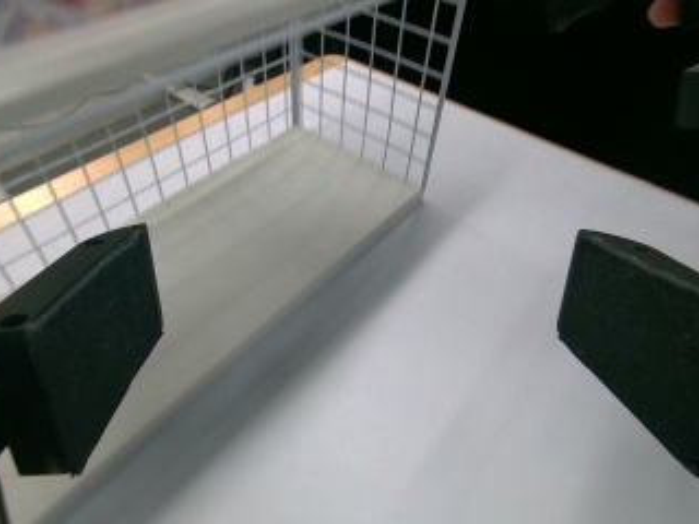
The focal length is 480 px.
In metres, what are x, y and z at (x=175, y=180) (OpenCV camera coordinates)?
(-0.158, -0.074, 0.422)

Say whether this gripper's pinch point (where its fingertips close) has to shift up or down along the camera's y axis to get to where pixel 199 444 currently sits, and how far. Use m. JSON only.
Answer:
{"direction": "down", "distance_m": 0.103}

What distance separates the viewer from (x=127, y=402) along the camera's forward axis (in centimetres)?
26.6

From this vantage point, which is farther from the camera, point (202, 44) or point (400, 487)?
point (400, 487)

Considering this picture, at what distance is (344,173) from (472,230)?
0.403 feet

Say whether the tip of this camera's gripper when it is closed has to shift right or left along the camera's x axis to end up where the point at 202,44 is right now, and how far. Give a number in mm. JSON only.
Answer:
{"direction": "left", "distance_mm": 63}

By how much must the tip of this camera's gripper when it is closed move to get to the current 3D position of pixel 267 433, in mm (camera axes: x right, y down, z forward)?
(-53, 98, 163)

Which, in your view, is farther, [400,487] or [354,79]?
[354,79]

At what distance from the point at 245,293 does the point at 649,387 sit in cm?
27.5

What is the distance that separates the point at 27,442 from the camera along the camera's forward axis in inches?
2.62

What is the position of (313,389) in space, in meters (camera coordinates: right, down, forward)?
(-0.023, 0.080, 0.297)

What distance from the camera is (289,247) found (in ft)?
1.177

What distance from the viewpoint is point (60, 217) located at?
15.16 inches

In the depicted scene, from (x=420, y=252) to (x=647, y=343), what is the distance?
307mm

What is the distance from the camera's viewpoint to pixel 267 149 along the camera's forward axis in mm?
445

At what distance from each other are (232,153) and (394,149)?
0.523 feet

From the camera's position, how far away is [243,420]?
27.9 cm

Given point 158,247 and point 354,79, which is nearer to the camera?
point 158,247

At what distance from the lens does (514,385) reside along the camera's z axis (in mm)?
309

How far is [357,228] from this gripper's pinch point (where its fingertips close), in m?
0.267

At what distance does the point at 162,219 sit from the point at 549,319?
30.4 cm

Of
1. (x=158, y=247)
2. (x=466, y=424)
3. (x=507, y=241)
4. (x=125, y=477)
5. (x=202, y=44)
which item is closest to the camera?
(x=202, y=44)

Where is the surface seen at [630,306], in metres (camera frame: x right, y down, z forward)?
(0.048, 0.008, 0.084)

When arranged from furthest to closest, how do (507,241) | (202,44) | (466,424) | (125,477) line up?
(507,241) → (466,424) → (125,477) → (202,44)

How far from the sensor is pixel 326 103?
522mm

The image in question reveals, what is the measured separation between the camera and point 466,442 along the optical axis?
0.923 feet
